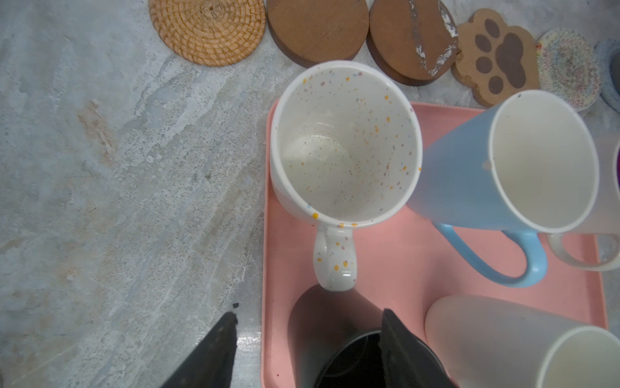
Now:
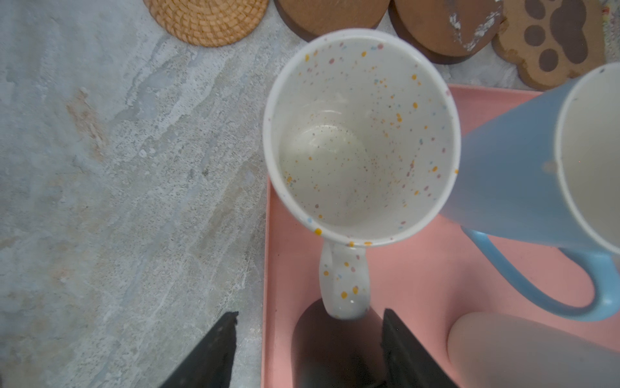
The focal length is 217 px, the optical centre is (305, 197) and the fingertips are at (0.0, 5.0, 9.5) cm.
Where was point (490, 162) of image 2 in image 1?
[448, 164]
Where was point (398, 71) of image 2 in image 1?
[374, 92]
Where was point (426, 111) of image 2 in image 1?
[396, 123]
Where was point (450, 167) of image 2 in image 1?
[415, 165]
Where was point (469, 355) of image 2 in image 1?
[444, 333]
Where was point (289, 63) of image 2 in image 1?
[291, 85]
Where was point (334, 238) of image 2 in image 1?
[327, 221]
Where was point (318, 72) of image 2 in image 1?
[312, 92]
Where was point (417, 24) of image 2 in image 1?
[390, 52]
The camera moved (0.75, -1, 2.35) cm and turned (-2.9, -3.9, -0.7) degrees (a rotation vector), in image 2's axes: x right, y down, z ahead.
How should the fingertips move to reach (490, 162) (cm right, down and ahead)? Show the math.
In image 1: (448, 164)
Lens distortion: small
Without the rotation = (448, 164) rotated by (2.9, 3.9, 0.7) degrees = (472, 153)
Shift in x = 472 - 490 = -18 px
Pixels from centre = 472 - 305 = 167 px
Depth = (focal length * move right - pixels from centre * move ahead) / shift = (217 * 0.75 - 167 * 2.35) / (-18) = (162.75 - 392.45) / (-18) = -229.7 / (-18) = 12.8 cm
Right of the camera ≈ 10.9 cm
Down from the camera ≈ -1.9 cm
From the fingertips = (right, down, depth) - fingertips = (10.9, -1.9, 12.8) - (0.0, 5.0, 9.5) = (10.9, -6.9, 3.3) cm
Is that point where the fingertips would close? no
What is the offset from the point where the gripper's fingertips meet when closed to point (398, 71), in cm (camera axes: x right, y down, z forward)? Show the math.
In image 1: (374, 92)
Lens distortion: small
Without the rotation = (374, 92) rotated by (2.9, 3.9, 0.7) degrees = (394, 76)
Shift in y = 76 - 71 = 5 px, too small to triangulate
Depth ≈ 10.4 cm
Right of the camera ≈ 4.5 cm
Down from the camera ≈ -5.6 cm
From the fingertips = (right, down, depth) - fingertips = (4.5, -5.6, 10.4) - (0.0, 5.0, 9.5) = (4.5, -10.6, 0.9) cm
Is that point where the fingertips would close? no
